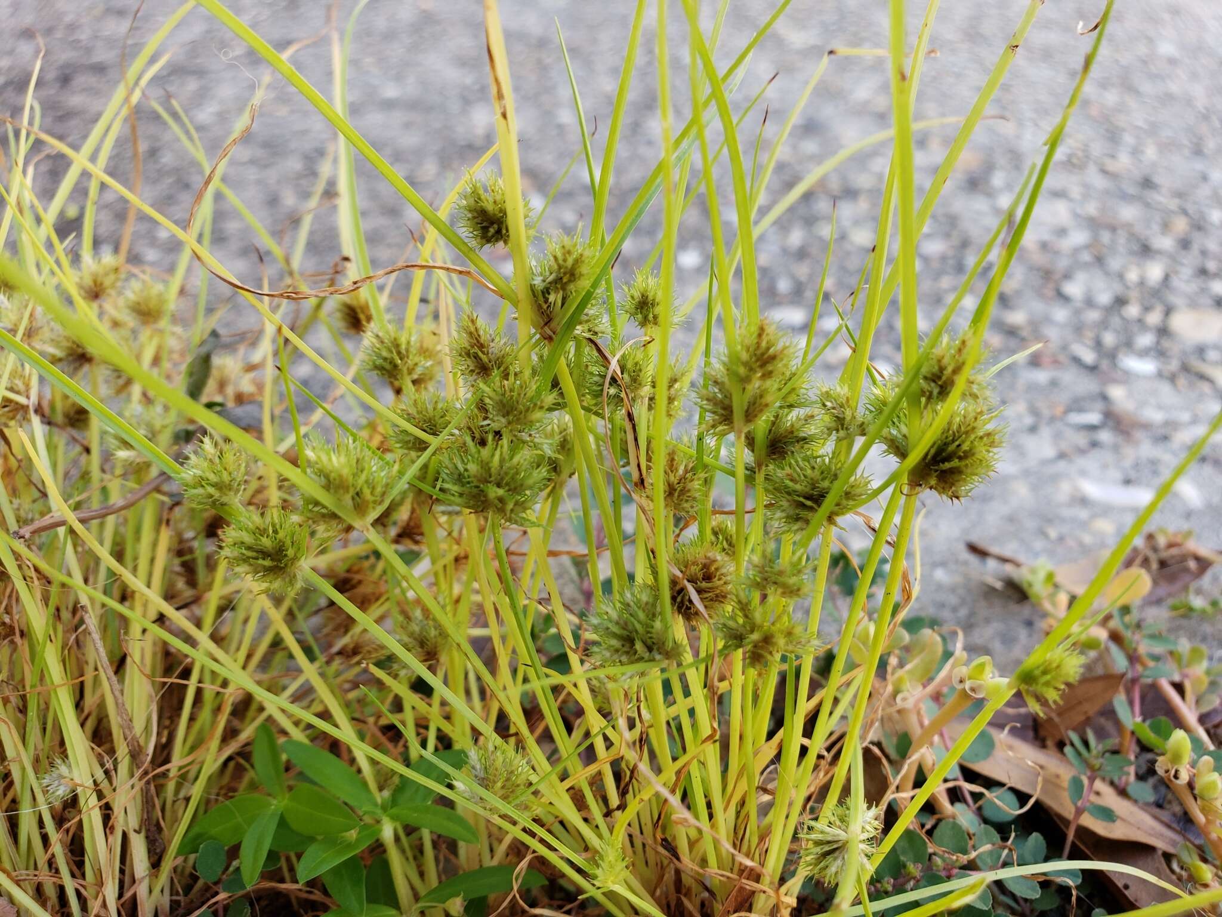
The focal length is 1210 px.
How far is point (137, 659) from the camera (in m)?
0.27
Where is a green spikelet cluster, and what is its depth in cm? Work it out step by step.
Location: (959, 431)
Edges: (940, 341), (954, 499)
Span in pixels = sqrt((954 - 940)**2 + (499 - 341)**2) = 159 px
Actual span ~ 2.4 cm
Distance from the camera = focal length * actual span / span in pixels = 1210 * 2.4 / 159 = 18.3 cm
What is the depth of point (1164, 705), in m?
0.32
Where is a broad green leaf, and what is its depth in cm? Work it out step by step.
Location: (225, 822)
Edges: (177, 851), (269, 799)
Span in pixels = sqrt((269 - 177)**2 + (851 - 799)**2) = 106 px
Actual span ~ 2.1 cm
Distance from the camera = focal length * actual span / span in pixels = 1210 * 2.1 / 106 = 24.0 cm
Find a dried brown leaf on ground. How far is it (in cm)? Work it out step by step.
Location: (1056, 791)
Edges: (946, 728), (1178, 845)
Span in pixels = sqrt((1178 - 946)**2 + (845 - 728)**2) = 260 px
Actual span ~ 6.2 cm
Distance from the camera = focal length * actual span / span in pixels = 1210 * 6.2 / 260 = 28.9 cm
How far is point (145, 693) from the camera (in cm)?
27.4
